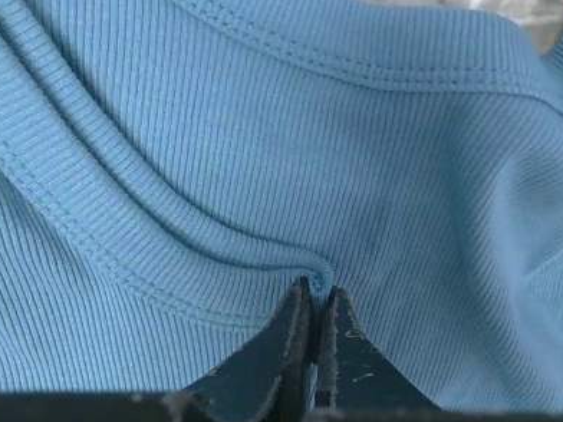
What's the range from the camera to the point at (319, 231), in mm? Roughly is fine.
153
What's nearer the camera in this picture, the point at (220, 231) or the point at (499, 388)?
point at (220, 231)
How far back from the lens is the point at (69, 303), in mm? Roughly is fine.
151
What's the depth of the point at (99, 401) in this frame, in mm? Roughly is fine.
35
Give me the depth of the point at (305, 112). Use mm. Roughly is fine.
143
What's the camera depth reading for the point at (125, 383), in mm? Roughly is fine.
161
